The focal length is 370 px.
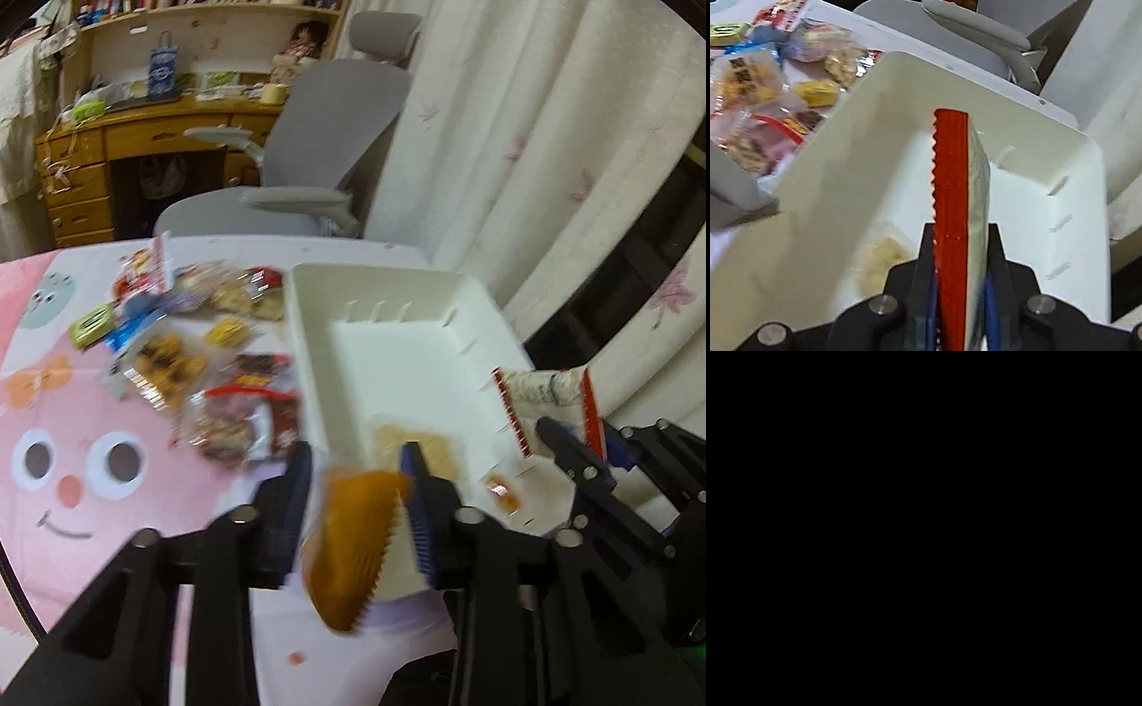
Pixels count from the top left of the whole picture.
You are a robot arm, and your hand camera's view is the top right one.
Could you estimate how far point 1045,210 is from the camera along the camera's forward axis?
391 mm

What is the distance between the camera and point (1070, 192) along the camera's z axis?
369mm

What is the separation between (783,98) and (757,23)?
153 millimetres

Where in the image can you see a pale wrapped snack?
[882, 259]

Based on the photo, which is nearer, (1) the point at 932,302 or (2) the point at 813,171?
(1) the point at 932,302

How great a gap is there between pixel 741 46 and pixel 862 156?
221 millimetres

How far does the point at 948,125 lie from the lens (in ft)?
0.29

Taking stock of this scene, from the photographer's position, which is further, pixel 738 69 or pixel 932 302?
pixel 738 69

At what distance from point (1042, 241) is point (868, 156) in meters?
0.20

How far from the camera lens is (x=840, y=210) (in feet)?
1.05

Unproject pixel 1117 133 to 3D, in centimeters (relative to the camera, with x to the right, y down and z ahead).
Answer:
(22.0, -4.6, 37.2)

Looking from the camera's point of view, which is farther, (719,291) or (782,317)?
(782,317)

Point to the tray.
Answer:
[817,206]

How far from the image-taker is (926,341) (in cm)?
7.4

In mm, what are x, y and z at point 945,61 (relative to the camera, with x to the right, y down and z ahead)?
(30, -176, 539)

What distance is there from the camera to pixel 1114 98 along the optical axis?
0.44 m

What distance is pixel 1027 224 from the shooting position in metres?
0.37

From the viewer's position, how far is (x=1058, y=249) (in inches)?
13.40

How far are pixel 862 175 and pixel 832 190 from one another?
0.121ft
